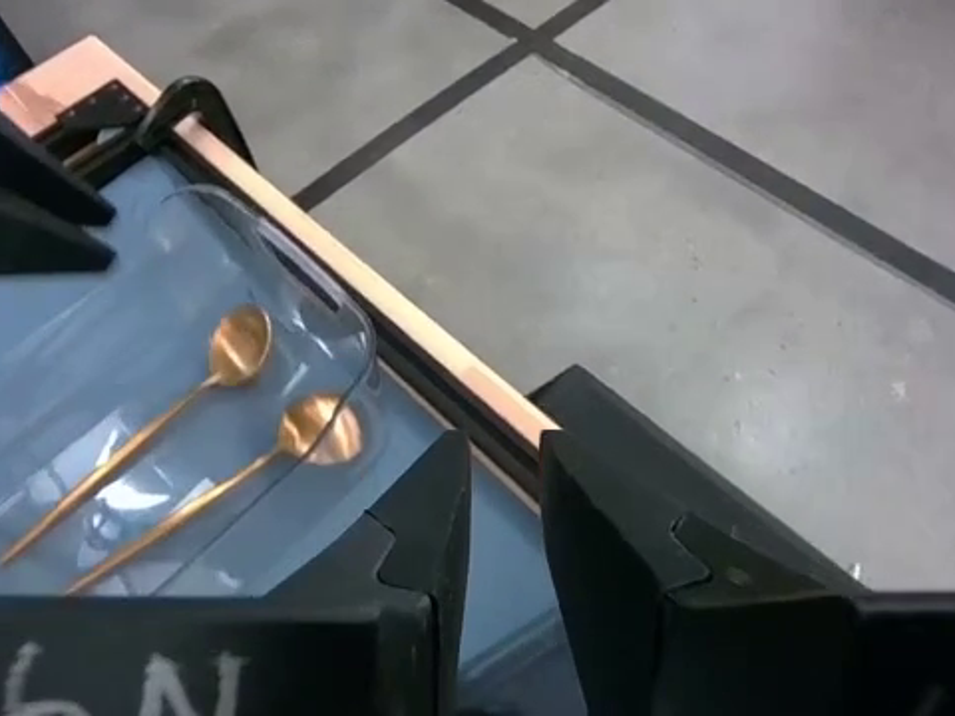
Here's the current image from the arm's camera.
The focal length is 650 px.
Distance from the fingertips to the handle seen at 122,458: 35.5 centimeters.
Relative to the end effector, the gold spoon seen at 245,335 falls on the left.
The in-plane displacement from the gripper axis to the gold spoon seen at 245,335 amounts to 14.4 centimeters left and 7.8 centimeters down.
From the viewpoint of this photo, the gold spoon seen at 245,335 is 40.9 centimeters away.
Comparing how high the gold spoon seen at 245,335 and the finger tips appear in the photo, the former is higher.
